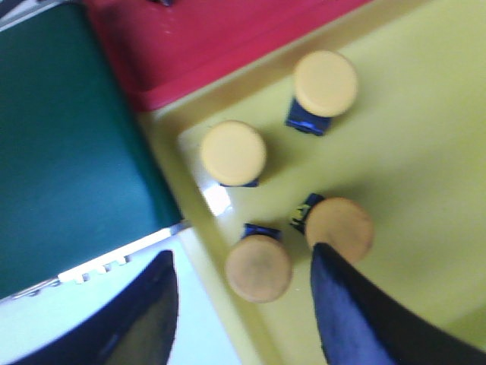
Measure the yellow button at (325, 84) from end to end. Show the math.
Physical span ≈ 3.8 cm
Edges: (325, 51), (325, 116)
Span in the image = 116 - 51 = 65 px
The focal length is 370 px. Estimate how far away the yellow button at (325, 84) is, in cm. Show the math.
Depth = focal length · physical span / span in the image = 370 · 3.8 / 65 = 21.6 cm
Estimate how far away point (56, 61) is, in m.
0.230
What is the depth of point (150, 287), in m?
0.088
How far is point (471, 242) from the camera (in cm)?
28.4
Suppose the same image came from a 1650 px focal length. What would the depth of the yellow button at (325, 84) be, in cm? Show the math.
Depth = focal length · physical span / span in the image = 1650 · 3.8 / 65 = 96.5 cm
